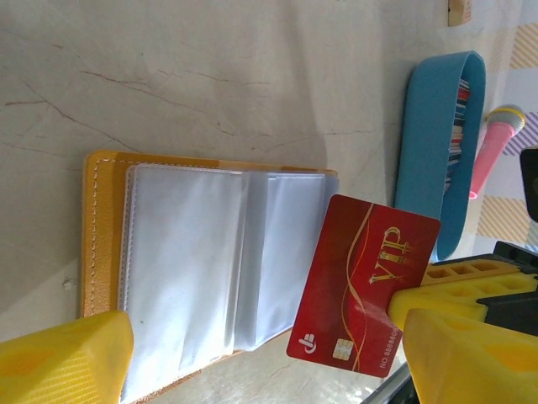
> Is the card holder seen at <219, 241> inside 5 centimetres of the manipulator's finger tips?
nope
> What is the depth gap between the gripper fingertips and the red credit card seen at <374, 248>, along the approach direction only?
6.3 centimetres
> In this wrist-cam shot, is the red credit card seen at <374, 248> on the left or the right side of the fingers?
right
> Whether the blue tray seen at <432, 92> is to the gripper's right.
yep
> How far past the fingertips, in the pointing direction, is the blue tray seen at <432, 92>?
21.5 centimetres
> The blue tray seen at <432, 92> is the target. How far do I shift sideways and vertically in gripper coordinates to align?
13.9 centimetres to the right, then 3.6 centimetres up
